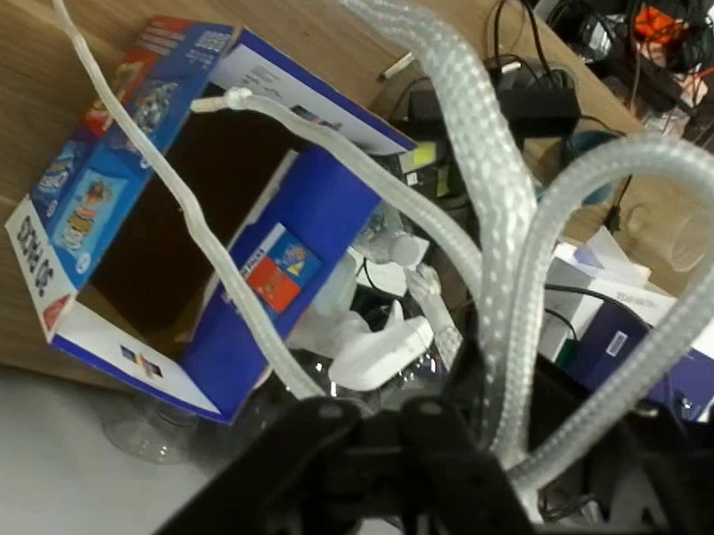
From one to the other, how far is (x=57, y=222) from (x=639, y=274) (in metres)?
0.801

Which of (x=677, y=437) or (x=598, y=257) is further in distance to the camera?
(x=598, y=257)

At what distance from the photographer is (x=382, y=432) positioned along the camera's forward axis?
0.122 metres

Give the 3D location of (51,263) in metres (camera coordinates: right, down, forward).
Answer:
(-0.216, -0.002, 0.470)

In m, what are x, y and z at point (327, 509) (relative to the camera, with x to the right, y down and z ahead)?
(-0.005, 0.044, 0.116)

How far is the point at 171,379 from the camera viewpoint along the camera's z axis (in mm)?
518

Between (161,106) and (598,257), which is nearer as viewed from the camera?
(161,106)

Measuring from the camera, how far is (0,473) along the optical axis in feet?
1.809

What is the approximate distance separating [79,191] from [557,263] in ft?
1.989

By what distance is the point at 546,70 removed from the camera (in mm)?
767

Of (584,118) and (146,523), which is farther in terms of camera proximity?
(584,118)

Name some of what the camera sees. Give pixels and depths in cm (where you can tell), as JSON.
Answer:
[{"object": "blue box", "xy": [311, 207], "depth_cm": 50.8}, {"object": "ropes", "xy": [186, 199]}]

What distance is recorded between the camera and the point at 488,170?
0.459ft

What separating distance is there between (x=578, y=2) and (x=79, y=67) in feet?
2.594

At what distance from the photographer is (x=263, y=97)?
17.66 inches

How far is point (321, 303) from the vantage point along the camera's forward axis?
61.8cm

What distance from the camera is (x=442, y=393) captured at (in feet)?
0.455

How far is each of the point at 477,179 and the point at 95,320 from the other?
428 mm
